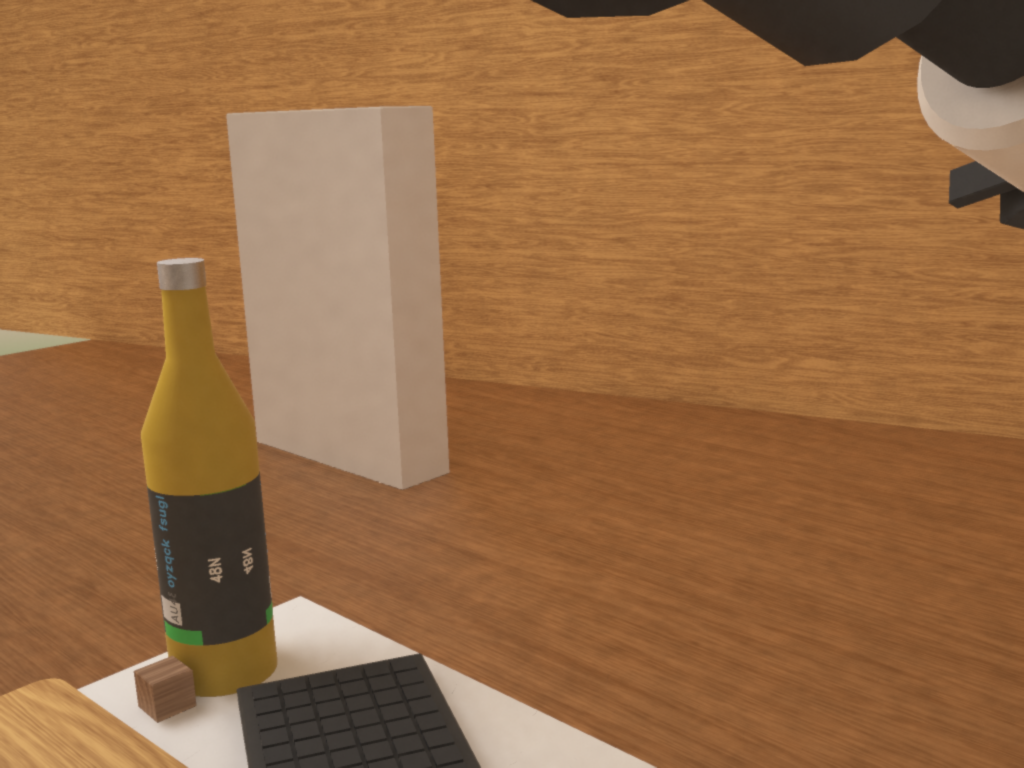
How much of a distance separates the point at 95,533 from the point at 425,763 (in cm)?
230.3

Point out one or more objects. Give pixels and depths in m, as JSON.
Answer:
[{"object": "cube", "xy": [165, 688], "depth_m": 0.694}]

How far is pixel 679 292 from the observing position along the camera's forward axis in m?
3.621

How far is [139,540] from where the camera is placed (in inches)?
102.90

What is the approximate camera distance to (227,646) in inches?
28.29

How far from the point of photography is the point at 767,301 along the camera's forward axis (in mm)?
3481

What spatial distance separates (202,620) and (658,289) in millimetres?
3075

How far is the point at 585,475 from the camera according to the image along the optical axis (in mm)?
2990

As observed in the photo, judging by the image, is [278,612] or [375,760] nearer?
[375,760]

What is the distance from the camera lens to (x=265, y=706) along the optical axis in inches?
26.57

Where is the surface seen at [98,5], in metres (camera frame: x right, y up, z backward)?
(-1.838, 1.682, -4.602)

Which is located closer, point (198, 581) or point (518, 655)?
point (198, 581)

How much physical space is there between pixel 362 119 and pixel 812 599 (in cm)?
162.4

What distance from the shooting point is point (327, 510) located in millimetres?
2778

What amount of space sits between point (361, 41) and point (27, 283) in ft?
7.932

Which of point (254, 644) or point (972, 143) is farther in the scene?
point (254, 644)

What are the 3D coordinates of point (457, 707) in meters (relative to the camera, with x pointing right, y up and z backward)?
(-0.037, -0.220, -0.703)

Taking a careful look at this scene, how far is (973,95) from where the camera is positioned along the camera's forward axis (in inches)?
10.94
